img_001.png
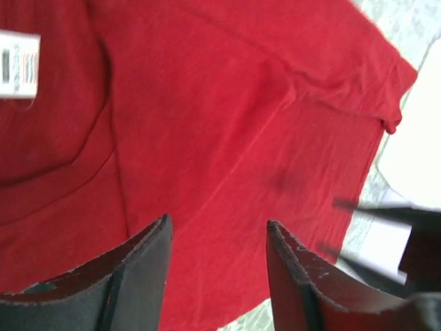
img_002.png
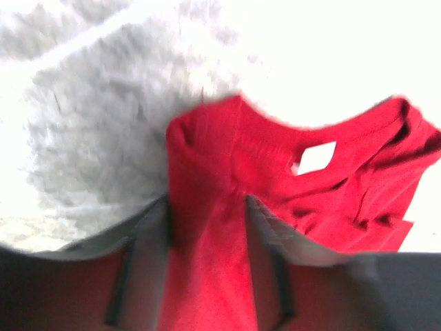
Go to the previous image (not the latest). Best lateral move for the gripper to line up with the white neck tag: left.
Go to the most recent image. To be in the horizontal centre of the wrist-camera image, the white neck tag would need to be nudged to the left.
